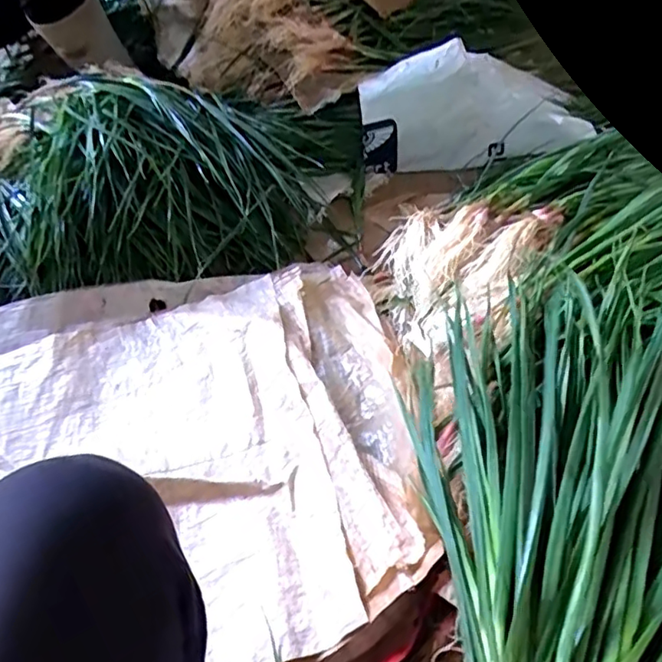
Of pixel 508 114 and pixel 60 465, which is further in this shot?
pixel 508 114

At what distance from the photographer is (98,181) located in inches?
36.01

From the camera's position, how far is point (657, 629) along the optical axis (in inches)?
13.93

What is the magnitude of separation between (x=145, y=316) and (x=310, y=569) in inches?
20.00

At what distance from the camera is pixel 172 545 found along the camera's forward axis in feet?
1.178

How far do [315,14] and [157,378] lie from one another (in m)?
0.869

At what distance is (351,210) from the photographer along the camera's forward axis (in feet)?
3.737

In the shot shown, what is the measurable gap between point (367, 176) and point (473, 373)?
0.760 meters

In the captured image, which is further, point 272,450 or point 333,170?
point 333,170

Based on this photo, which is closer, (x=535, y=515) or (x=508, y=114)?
(x=535, y=515)

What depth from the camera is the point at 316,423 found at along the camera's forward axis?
66.7 cm

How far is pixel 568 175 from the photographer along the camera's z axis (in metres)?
0.853

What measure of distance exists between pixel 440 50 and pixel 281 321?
26.94 inches

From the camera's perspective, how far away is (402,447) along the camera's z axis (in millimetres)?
635

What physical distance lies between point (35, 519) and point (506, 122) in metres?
1.140

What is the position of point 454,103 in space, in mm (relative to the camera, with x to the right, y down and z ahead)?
(244, -449, 1148)

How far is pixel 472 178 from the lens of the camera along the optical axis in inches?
45.47

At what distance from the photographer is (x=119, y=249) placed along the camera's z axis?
94.3 cm

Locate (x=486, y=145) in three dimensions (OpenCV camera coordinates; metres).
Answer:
(0.325, -0.390, 1.224)

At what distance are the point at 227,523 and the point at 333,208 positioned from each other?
0.671 meters

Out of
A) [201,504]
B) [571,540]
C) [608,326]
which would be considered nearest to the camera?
[571,540]

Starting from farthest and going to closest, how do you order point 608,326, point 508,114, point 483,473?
point 508,114 → point 608,326 → point 483,473

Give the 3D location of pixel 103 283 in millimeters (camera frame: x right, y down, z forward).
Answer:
(-376, -79, 959)
